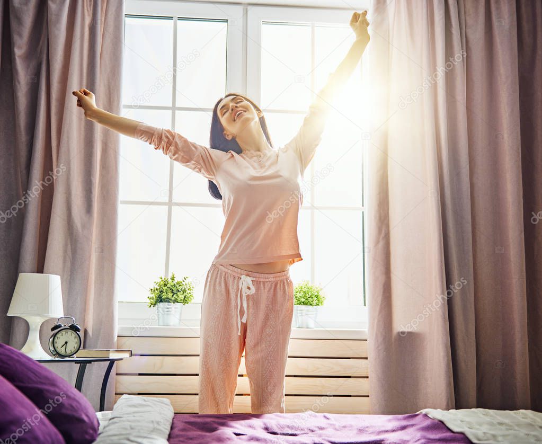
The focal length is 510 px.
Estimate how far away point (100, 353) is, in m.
1.966
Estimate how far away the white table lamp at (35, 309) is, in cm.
197.1
